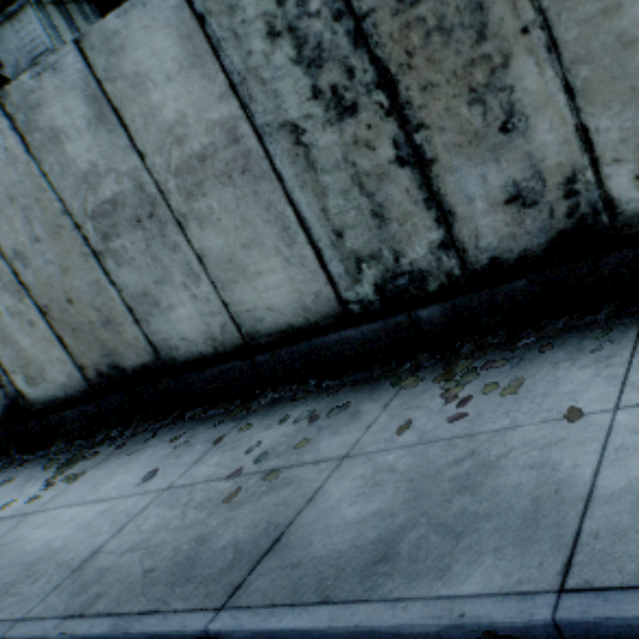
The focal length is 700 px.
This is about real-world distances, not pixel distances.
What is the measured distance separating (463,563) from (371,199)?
3.25 m

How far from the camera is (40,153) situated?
7204 millimetres

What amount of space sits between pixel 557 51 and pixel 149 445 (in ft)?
17.4

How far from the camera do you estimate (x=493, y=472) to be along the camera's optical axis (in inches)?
142

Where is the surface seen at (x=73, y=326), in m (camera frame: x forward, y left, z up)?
(8.13, 2.48, -0.09)

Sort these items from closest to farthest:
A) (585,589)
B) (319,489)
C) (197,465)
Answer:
(585,589) < (319,489) < (197,465)

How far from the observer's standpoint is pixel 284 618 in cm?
338

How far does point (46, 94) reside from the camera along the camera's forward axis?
6.83m

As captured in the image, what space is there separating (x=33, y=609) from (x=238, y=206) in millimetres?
3346

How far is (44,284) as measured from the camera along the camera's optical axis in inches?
317

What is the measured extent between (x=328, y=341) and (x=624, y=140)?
3101mm

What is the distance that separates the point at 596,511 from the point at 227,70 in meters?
4.40

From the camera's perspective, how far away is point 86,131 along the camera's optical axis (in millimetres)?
6791

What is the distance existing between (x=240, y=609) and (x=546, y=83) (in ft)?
12.0

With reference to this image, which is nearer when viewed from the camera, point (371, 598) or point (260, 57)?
point (371, 598)

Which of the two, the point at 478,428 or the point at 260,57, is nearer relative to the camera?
the point at 478,428

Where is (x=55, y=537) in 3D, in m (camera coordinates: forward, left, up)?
(6.14, 2.03, -1.77)

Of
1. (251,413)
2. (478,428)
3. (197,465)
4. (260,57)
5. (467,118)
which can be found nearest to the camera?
(478,428)

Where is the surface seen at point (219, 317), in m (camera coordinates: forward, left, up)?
(6.98, 0.87, 0.01)

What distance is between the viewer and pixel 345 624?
10.1 feet

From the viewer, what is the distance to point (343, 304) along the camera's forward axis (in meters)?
6.15

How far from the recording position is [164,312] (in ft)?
24.1
